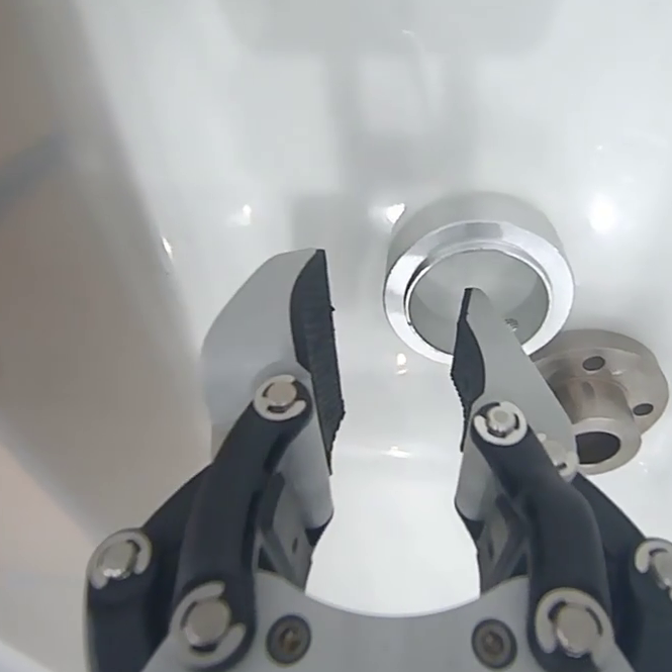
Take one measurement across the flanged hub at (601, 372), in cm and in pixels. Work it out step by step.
True span ≈ 4.1 cm
Endpoints: (582, 329), (636, 453)
Apparent span = sqrt((636 - 582)^2 + (453 - 329)^2) = 135 px
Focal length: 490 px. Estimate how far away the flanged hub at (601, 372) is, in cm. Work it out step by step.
Depth = focal length * true span / apparent span = 490 * 4.1 / 135 = 14.9 cm
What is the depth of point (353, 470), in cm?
20.0
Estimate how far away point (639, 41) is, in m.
0.097
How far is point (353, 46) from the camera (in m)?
0.101
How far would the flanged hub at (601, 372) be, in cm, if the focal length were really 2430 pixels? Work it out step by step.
Depth = focal length * true span / apparent span = 2430 * 4.1 / 135 = 73.8 cm
